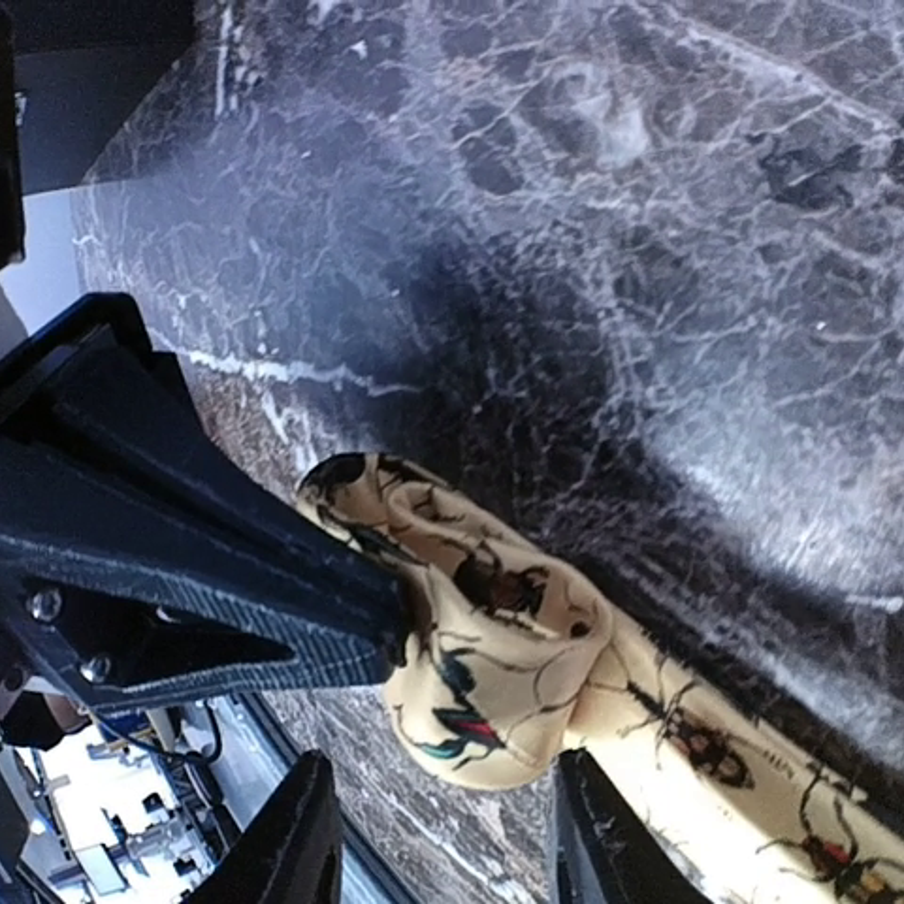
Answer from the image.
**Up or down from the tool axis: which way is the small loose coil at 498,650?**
up

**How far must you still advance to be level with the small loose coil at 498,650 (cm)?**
0.9

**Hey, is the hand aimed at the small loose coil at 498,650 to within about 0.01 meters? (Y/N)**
N

